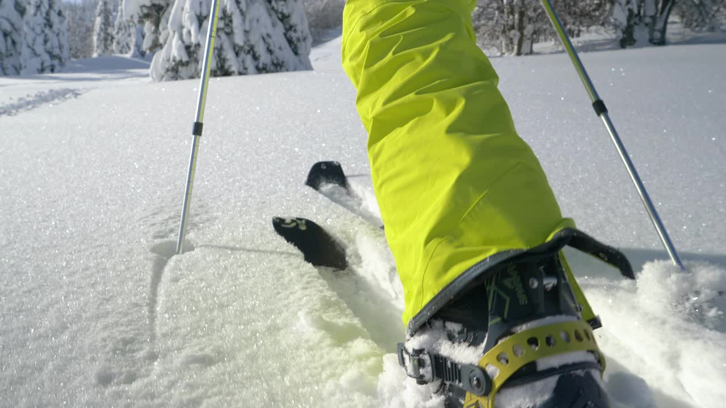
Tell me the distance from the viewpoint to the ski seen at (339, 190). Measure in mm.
Around 1087 mm.

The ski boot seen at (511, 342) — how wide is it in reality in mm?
Close to 115 mm.

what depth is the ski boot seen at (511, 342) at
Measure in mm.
Its depth is about 420 mm.

